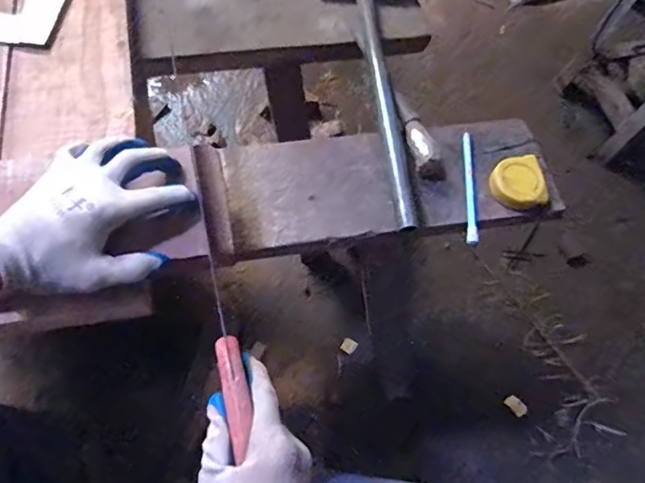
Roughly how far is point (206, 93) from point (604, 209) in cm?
95.2

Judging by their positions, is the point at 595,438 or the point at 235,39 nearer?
the point at 235,39

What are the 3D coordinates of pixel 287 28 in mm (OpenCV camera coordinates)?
(-47, -282, 704)

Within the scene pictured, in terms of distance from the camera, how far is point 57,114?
1.812 ft

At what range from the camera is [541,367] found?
1.022 meters

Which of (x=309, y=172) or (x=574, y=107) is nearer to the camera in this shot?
(x=309, y=172)

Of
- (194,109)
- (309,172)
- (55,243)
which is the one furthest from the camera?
(194,109)

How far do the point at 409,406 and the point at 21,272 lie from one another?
719 millimetres

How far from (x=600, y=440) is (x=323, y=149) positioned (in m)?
0.765

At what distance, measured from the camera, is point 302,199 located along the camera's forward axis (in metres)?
0.574

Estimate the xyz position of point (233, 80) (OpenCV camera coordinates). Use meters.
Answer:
(-0.214, -0.383, 1.264)

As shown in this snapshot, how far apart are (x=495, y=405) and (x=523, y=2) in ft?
3.484

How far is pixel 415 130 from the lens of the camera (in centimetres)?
61.3

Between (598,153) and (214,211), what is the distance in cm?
106.0

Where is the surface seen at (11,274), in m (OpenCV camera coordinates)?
(-0.236, 0.025, 0.395)

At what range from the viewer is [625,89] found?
1.205 m

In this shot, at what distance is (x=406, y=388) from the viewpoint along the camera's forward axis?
0.951 meters

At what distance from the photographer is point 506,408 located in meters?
1.004

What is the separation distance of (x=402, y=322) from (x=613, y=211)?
0.588m

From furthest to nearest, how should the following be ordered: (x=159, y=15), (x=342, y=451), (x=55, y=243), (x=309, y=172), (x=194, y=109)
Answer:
1. (x=194, y=109)
2. (x=342, y=451)
3. (x=159, y=15)
4. (x=309, y=172)
5. (x=55, y=243)

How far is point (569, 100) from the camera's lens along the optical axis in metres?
1.300

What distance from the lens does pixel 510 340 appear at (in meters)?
1.039

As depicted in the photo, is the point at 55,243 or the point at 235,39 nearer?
the point at 55,243
